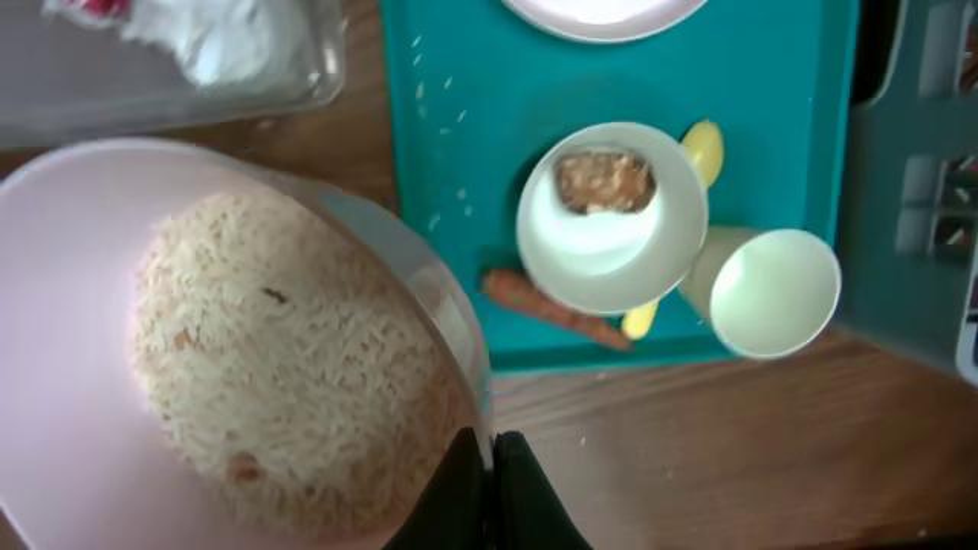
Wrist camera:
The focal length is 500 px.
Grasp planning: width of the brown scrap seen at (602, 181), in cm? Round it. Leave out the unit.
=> 4
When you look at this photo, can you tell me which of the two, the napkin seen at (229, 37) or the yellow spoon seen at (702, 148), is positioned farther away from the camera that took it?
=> yellow spoon
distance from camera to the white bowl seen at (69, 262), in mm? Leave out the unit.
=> 110
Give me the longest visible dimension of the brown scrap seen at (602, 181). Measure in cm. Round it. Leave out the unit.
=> 7
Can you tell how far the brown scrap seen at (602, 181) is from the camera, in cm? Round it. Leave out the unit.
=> 32
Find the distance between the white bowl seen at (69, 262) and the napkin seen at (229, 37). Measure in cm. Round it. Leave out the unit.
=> 22
